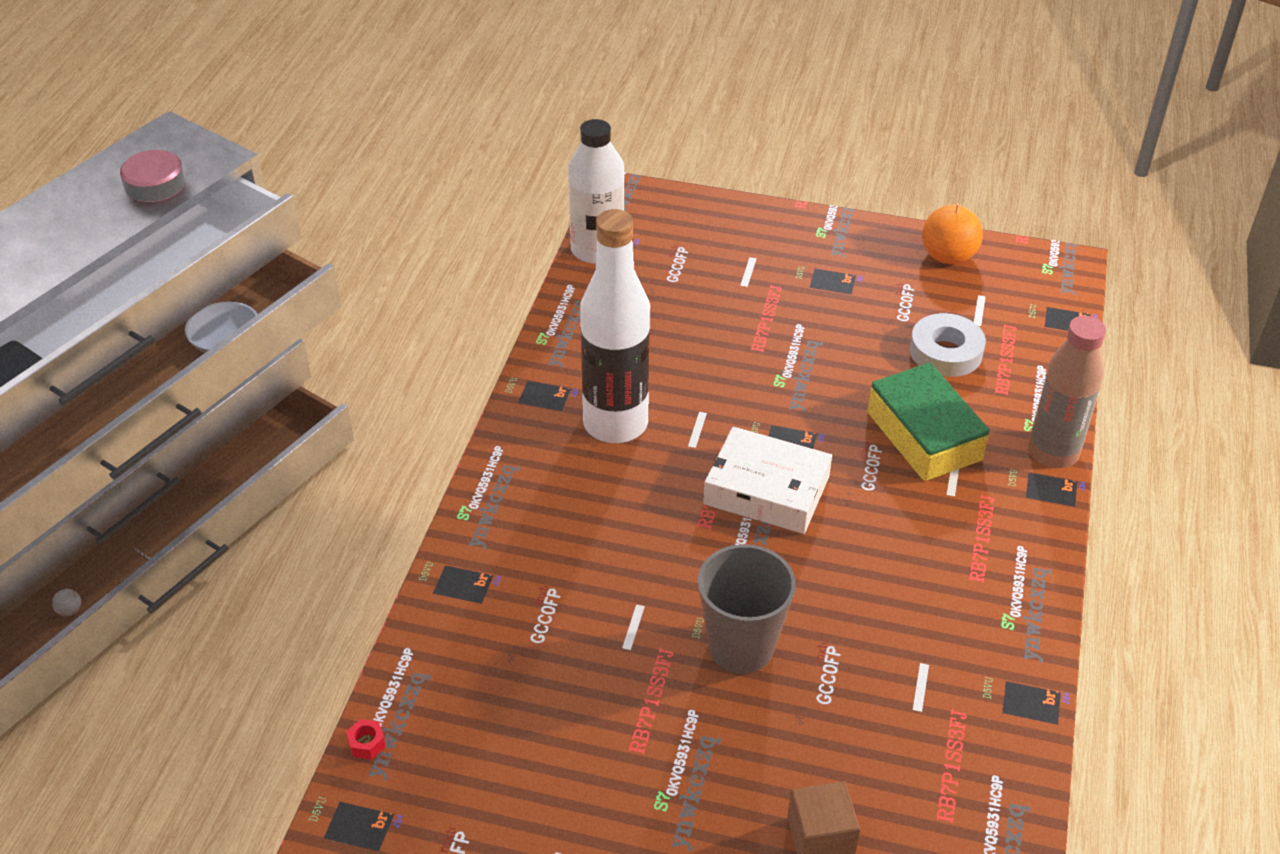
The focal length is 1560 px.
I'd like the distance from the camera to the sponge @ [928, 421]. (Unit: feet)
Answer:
4.6 feet
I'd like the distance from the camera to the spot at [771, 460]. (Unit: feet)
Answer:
4.5 feet
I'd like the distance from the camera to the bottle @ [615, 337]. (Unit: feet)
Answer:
4.4 feet
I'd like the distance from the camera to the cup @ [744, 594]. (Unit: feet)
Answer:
4.1 feet
